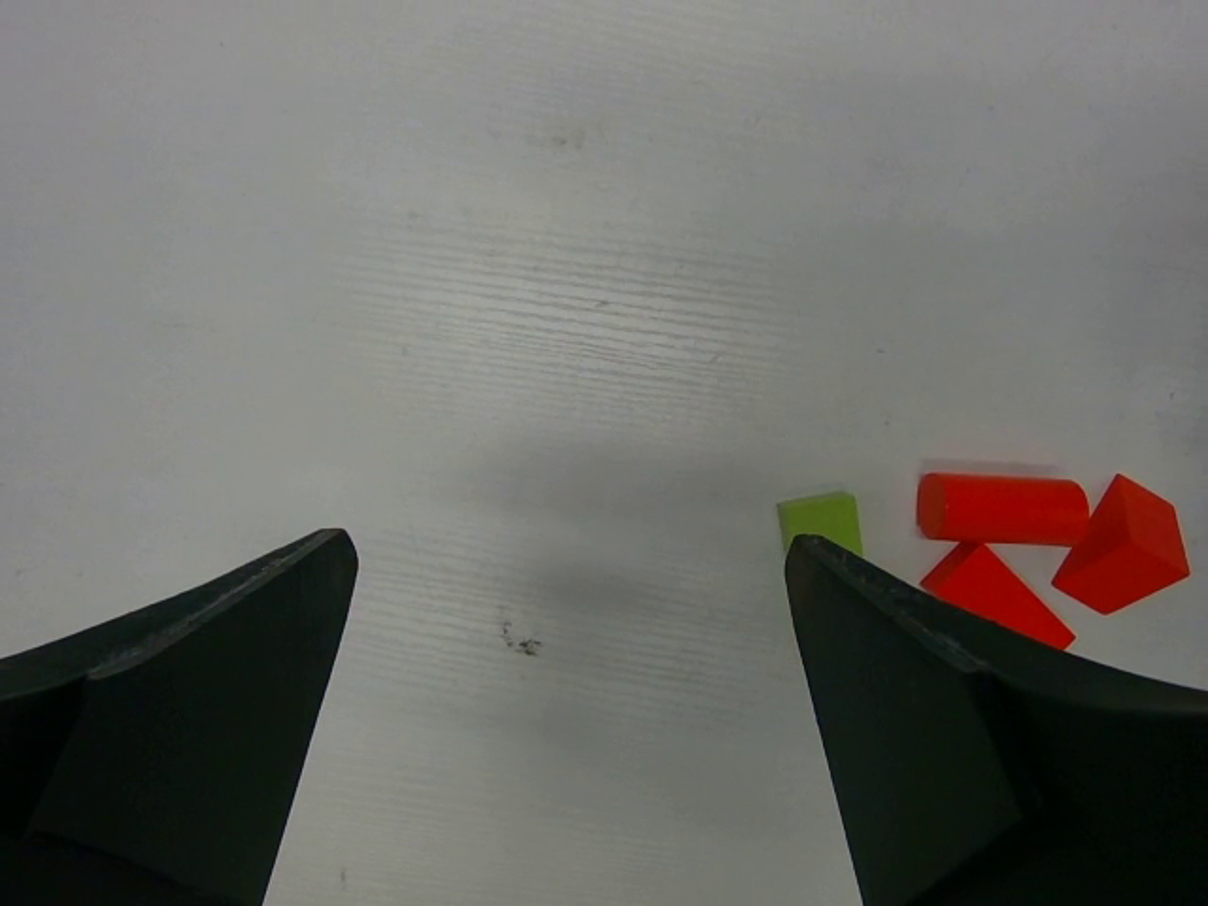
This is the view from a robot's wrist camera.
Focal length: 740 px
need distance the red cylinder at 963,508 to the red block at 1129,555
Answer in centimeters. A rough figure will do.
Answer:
A string stretched from the red cylinder at 963,508 to the red block at 1129,555 would measure 6 centimeters.
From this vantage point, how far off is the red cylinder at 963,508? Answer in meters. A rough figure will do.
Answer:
The red cylinder at 963,508 sits 0.25 meters from the camera.
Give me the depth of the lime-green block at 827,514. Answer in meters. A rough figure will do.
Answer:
From where the picture was taken, the lime-green block at 827,514 is about 0.26 meters away.
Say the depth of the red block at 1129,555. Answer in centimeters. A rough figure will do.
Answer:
The depth of the red block at 1129,555 is 25 centimeters.
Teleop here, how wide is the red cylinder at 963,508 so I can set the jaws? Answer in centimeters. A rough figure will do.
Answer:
The red cylinder at 963,508 is roughly 2 centimeters across.
